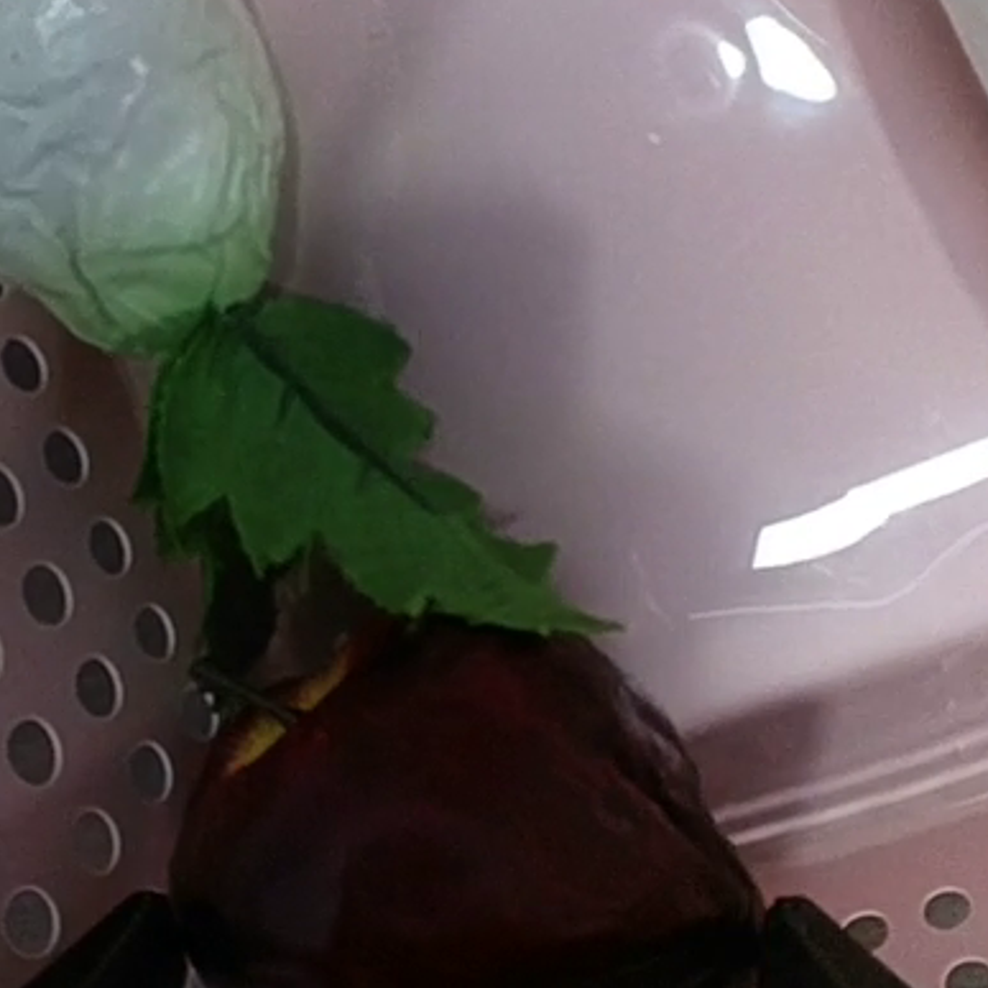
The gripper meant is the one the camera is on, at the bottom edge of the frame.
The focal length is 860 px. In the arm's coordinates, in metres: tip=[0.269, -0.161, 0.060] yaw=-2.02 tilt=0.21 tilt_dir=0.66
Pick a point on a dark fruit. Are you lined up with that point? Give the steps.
Dark fruit: at (465, 879)
Where the gripper would land: (469, 948)
Error right in the image ≈ 0.001 m
Error up in the image ≈ 0.021 m
Image right, in the arm's axes = (cos(yaw), sin(yaw)) = (cos(-2.02), sin(-2.02)) = (-0.434, -0.901)
Image up, in the arm's axes = (-sin(yaw), cos(yaw)) = (0.901, -0.434)
Move = error right × image right + error up × image up = 0.001 × (-0.434, -0.901) + 0.021 × (0.901, -0.434) = (0.018, -0.010) m
New position = tip + move = (0.269, -0.161) + (0.018, -0.010) = (0.287, -0.171) m
Distance to move = √(0.018² + (-0.010)²) = 0.021 m
Lined up (within 0.02 m)? 0.021 ≥ 0.02, so no
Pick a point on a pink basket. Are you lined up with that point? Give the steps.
Pink basket: at (652, 146)
Where the gripper would land: (469, 948)
Error right in the image ≈ 0.015 m
Error up in the image ≈ 0.091 m
Image right, in the arm's axes = (cos(yaw), sin(yaw)) = (cos(-2.02), sin(-2.02)) = (-0.434, -0.901)
Image up, in the arm's axes = (-sin(yaw), cos(yaw)) = (0.901, -0.434)
Move = error right × image right + error up × image up = 0.015 × (-0.434, -0.901) + 0.091 × (0.901, -0.434) = (0.075, -0.053) m
New position = tip + move = (0.269, -0.161) + (0.075, -0.053) = (0.344, -0.214) m
Distance to move = √(0.075² + (-0.053)²) = 0.092 m
Lined up (within 0.02 m)? 0.092 ≥ 0.02, so no
